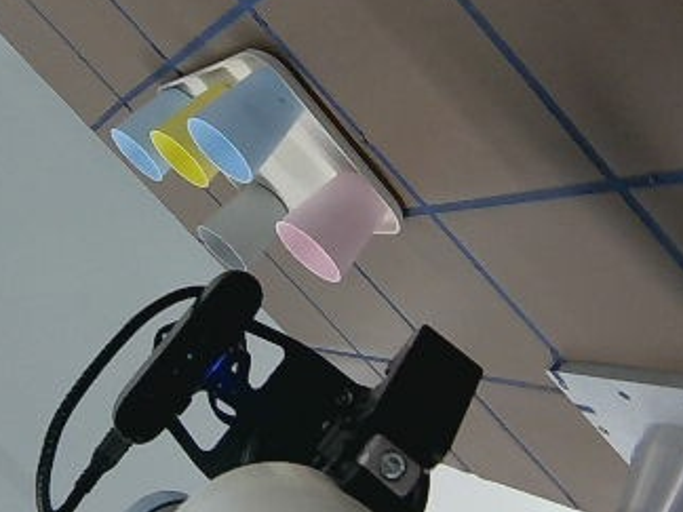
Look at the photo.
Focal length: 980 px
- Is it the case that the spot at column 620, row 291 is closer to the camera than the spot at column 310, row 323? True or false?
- True
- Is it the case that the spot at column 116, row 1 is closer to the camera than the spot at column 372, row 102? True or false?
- False
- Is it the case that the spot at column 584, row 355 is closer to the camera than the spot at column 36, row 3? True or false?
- True
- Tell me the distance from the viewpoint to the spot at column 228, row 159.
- Close to 34.2 inches.
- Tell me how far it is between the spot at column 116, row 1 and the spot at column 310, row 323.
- 23.8 inches or so.
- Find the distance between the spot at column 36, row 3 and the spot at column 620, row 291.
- My estimate is 30.7 inches.
